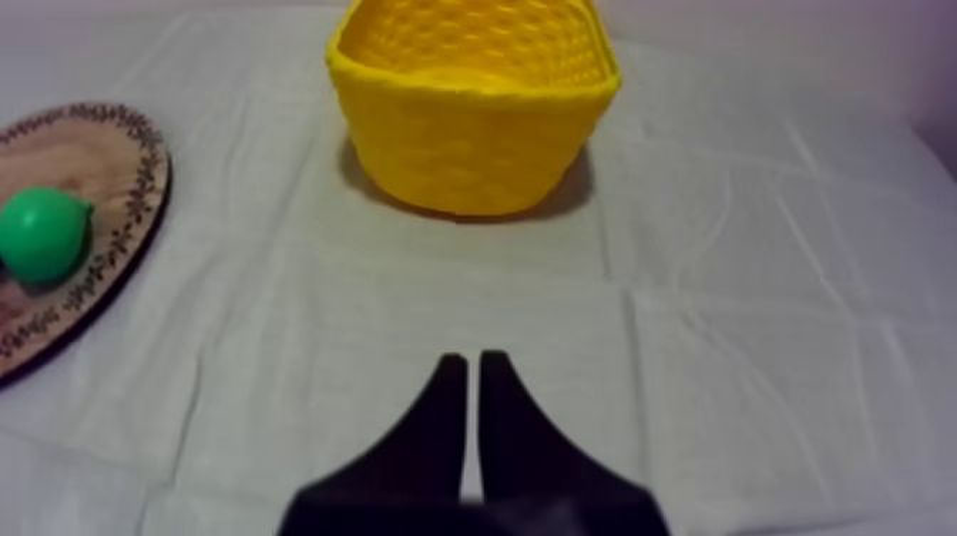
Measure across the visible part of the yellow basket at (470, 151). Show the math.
Physical span ≈ 15.4 cm
Edges: (342, 107), (605, 107)
Span in the image = 605 - 342 = 263 px
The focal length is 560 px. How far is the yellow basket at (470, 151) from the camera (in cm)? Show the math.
Distance = focal length × physical span / span in the image = 560 × 15.4 / 263 = 32.8 cm
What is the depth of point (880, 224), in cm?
45.7
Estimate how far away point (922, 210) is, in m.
0.496
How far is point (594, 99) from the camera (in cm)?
29.6
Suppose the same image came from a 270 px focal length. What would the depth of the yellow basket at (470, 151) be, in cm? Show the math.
Distance = focal length × physical span / span in the image = 270 × 15.4 / 263 = 15.8 cm
